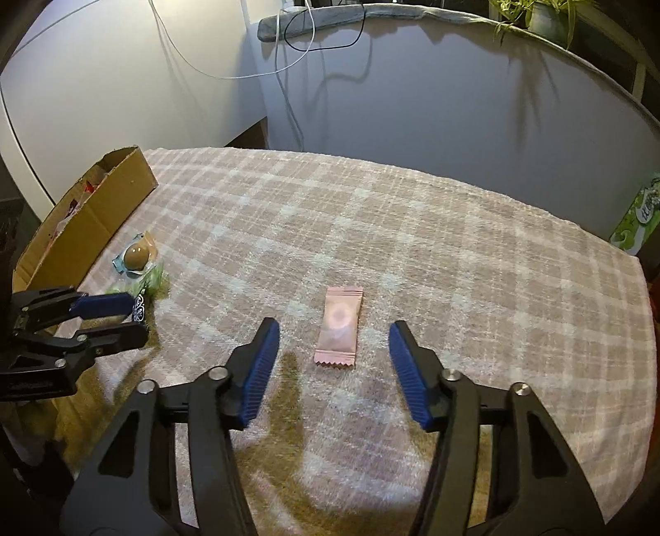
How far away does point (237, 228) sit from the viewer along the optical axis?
19.9 cm

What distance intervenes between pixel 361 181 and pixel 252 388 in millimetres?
191

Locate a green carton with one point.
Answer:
(639,219)

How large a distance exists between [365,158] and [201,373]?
67.5cm

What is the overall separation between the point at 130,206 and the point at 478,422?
1.189ft

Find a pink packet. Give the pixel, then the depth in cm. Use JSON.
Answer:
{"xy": [340, 326], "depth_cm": 13.9}

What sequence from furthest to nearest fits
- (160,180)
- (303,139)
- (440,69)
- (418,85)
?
(303,139) > (418,85) > (440,69) > (160,180)

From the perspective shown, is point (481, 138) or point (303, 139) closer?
point (481, 138)

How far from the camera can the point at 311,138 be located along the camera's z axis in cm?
69.7

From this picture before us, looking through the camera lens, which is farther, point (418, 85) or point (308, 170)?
point (418, 85)

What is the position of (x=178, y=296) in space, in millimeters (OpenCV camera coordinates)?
(-114, 27, 164)

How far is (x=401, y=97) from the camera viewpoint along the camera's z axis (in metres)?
0.489

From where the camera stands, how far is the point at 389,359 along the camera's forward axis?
127 mm

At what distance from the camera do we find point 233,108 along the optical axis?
1.831 ft

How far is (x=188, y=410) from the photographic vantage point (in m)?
0.062

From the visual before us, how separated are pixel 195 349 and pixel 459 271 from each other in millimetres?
180

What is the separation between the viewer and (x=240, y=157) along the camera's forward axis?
274mm

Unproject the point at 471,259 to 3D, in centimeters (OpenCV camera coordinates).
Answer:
(9.7, 0.0, 15.8)

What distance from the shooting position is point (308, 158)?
254mm

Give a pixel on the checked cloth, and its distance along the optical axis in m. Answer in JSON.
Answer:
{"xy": [454, 256], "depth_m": 0.162}
